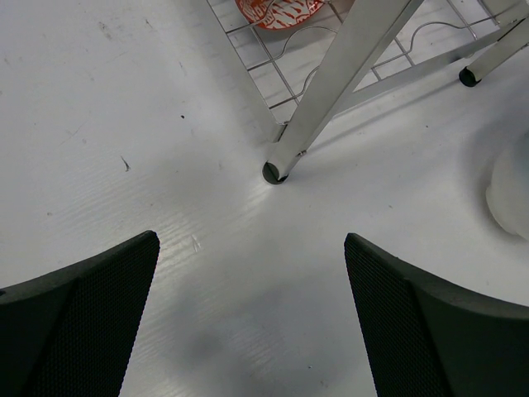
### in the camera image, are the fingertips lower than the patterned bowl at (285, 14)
yes

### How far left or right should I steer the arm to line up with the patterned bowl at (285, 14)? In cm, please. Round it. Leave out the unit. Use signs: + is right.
2

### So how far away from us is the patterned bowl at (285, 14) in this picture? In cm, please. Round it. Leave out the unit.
29

